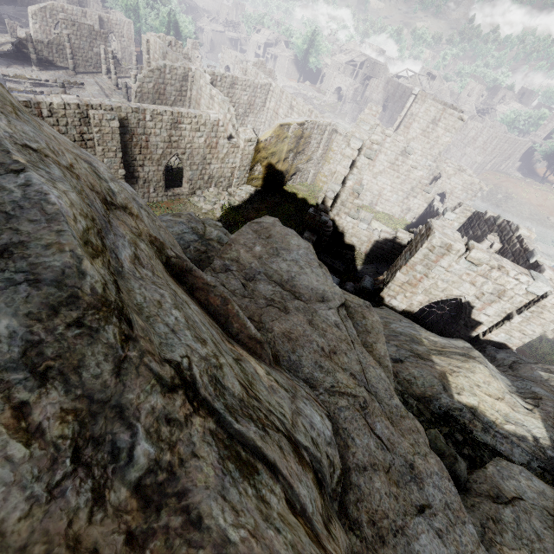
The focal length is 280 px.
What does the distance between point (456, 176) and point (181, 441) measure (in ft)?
121

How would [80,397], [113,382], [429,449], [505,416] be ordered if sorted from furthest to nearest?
[505,416] > [429,449] > [113,382] > [80,397]

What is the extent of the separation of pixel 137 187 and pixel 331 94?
68143mm

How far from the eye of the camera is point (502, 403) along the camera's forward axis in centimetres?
623

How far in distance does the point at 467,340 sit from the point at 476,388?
304 inches

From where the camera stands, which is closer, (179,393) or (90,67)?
(179,393)

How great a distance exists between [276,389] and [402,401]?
12.6 ft

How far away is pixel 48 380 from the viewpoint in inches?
43.9

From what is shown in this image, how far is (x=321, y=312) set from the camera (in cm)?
422

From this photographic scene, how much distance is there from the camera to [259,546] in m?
1.06

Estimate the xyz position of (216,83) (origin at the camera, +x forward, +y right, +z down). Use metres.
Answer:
(27.05, -5.87, -18.89)

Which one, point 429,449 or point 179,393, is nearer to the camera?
point 179,393

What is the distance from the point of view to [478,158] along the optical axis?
159 ft

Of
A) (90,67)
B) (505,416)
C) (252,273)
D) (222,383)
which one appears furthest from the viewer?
(90,67)

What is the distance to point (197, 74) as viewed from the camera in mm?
24562

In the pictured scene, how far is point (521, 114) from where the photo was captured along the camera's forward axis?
64.9 meters

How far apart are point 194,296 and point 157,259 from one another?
57cm

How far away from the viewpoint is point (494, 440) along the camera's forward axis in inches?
218

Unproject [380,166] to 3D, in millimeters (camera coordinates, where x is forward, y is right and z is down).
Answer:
(27125, 10129, -10808)

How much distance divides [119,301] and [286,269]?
11.3ft

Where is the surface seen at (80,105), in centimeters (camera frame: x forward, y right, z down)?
(1455, -1030, -903)

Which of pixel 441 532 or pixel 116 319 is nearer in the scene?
pixel 116 319

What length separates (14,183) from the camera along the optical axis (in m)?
1.50
